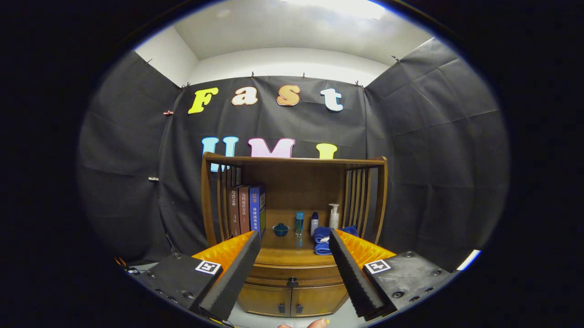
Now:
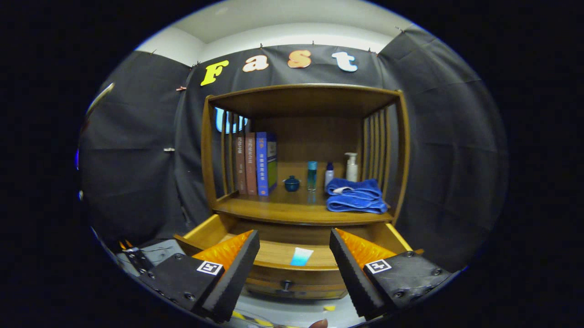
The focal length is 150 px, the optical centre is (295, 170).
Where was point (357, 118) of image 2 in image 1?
[340, 170]
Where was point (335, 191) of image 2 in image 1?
[321, 240]
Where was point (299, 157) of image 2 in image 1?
[286, 205]
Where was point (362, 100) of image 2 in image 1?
[349, 164]
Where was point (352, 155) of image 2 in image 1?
[335, 205]
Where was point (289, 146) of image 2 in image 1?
[277, 195]
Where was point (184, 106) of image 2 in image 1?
[170, 134]
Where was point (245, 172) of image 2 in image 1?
[239, 222]
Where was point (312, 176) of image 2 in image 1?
[299, 224]
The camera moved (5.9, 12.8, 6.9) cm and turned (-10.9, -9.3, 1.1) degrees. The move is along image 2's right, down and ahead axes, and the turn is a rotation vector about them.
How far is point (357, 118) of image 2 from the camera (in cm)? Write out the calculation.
Same point in image 1: (340, 170)
Lens distortion: too large to triangulate
Depth ≈ 62.3 cm
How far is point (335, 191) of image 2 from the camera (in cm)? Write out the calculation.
Same point in image 1: (321, 240)
Lens distortion: too large to triangulate
Depth ≈ 42.0 cm
